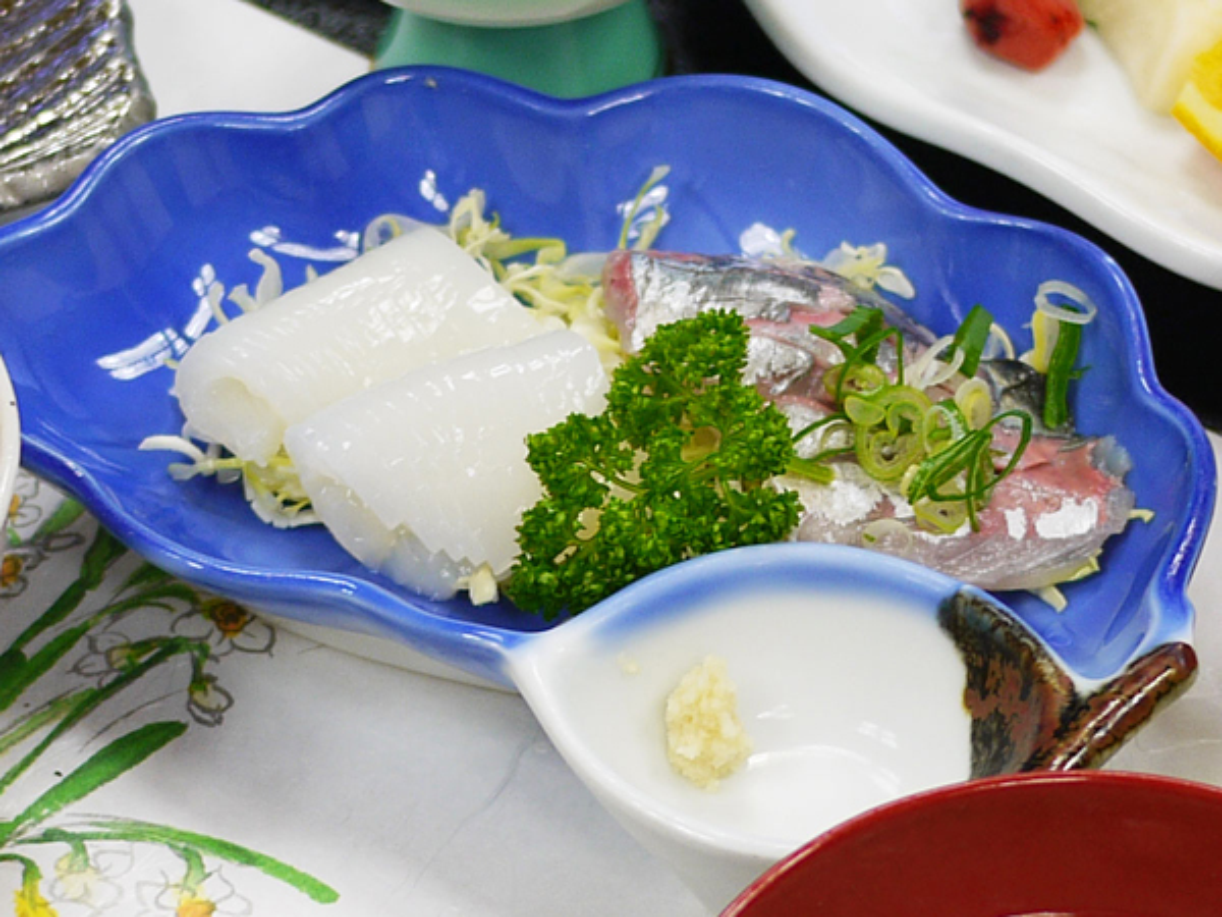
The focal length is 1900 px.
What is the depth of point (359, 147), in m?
0.366
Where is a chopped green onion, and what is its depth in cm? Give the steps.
Location: (1062, 375)
Opposite edges: (1051, 428), (1070, 322)
Span in the image = sqrt((1070 - 1051)^2 + (428 - 322)^2) = 108 px
Actual span ≈ 1.9 cm
Distance = focal length * actual span / span in the image = 1900 * 1.9 / 108 = 33.4 cm
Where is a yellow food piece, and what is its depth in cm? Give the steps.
Location: (705, 726)
Opposite edges: (703, 661), (707, 789)
Span in the image = sqrt((707 - 703)^2 + (789 - 661)^2) = 128 px
Actual span ≈ 1.9 cm
Distance = focal length * actual span / span in the image = 1900 * 1.9 / 128 = 28.2 cm
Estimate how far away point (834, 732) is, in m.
0.289
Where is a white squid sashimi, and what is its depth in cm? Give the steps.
Location: (343, 339)
Opposite edges: (184, 408), (489, 278)
Span in the image = sqrt((489 - 184)^2 + (408 - 278)^2) = 332 px
Actual span ≈ 5.6 cm
Distance = focal length * actual span / span in the image = 1900 * 5.6 / 332 = 32.0 cm
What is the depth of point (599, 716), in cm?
27.7
